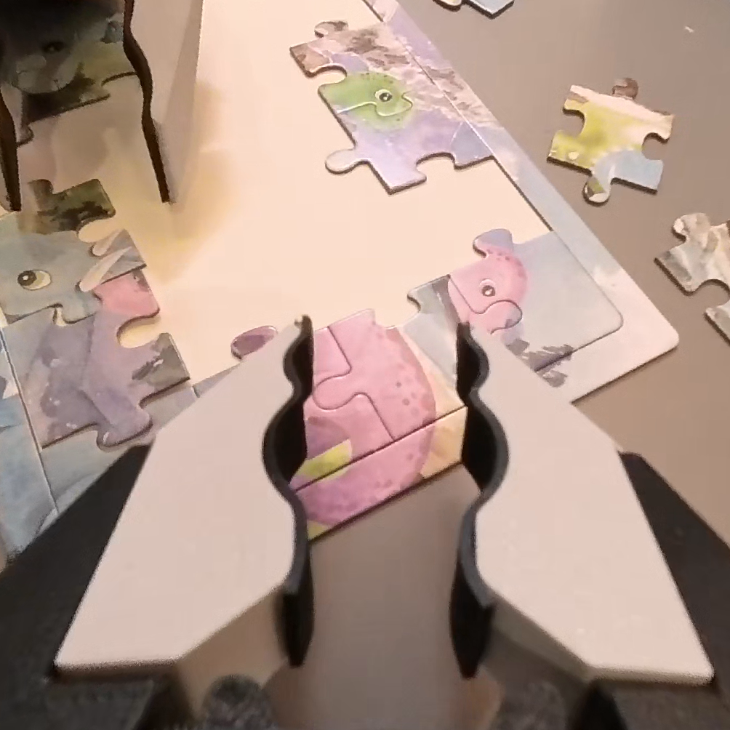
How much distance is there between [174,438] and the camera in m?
0.096

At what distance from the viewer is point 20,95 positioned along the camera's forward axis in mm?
243

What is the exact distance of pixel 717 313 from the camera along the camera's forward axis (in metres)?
0.204

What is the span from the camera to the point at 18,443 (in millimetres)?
177

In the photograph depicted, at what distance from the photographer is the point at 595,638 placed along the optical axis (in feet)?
0.208

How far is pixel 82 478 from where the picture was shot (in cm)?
17.3

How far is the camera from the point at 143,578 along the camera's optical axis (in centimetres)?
7.2

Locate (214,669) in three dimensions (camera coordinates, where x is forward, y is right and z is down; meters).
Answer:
(0.065, -0.016, 0.034)

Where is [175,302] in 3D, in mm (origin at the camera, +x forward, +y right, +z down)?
(201, -63, -20)

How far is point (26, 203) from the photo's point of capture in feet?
0.717

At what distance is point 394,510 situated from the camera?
0.560 feet
